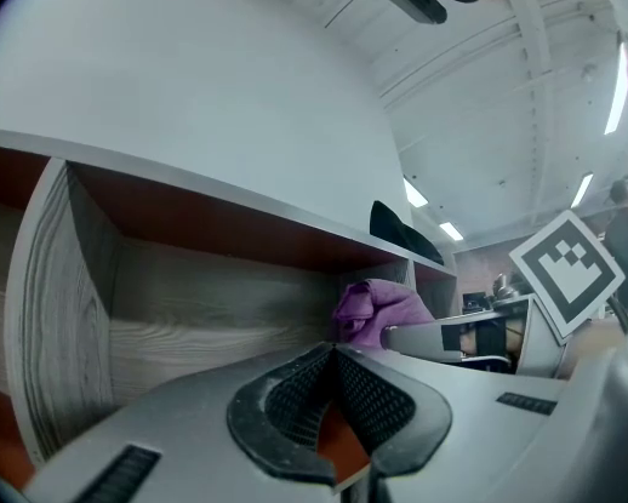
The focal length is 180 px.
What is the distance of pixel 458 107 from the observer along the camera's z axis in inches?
45.59

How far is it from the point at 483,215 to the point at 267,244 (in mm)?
4507

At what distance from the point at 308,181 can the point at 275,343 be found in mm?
272

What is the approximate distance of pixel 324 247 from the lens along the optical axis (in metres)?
0.17

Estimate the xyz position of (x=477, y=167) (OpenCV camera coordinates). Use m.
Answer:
(2.214, -1.166, 1.814)

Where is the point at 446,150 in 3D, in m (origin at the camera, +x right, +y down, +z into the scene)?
(1.575, -1.228, 1.701)

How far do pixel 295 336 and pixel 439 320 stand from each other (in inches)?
7.33

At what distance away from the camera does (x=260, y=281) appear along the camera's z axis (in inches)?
9.15

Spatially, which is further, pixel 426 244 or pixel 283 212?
pixel 426 244

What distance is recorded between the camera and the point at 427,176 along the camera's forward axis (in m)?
2.18

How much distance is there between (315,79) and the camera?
44.8 centimetres

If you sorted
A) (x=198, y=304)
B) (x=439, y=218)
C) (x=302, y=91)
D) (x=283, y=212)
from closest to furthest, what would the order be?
(x=283, y=212), (x=198, y=304), (x=302, y=91), (x=439, y=218)

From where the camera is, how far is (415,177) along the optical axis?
7.339ft

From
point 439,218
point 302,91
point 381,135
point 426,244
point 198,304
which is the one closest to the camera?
point 198,304

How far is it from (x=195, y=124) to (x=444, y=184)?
3.08 m

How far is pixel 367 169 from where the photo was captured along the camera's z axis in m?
0.47

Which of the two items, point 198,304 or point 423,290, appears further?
point 423,290

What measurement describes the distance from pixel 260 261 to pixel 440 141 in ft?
7.82

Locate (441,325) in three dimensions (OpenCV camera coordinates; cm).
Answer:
(9.4, 5.6, 11.1)

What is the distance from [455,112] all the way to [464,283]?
14.321ft

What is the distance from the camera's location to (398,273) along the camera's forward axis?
215mm

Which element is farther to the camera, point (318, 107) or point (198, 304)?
point (318, 107)

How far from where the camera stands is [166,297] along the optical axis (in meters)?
0.17
